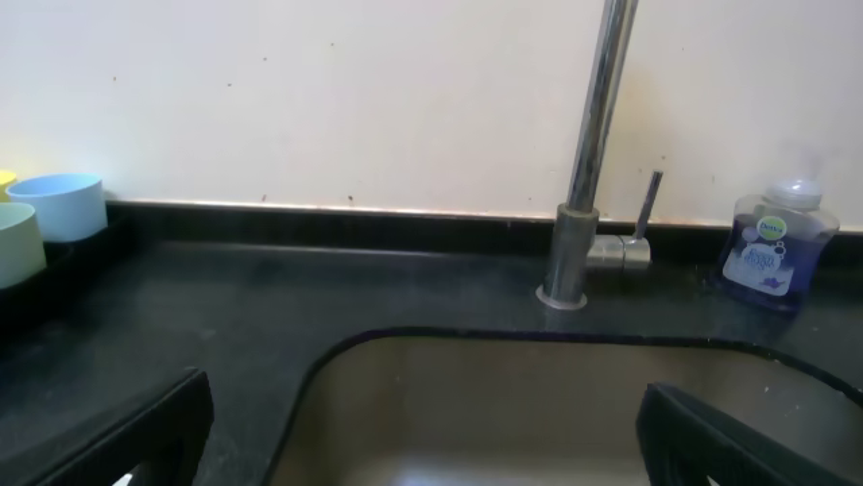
* **the soap bottle at <784, 230> size along longest axis (centimetres):** 13
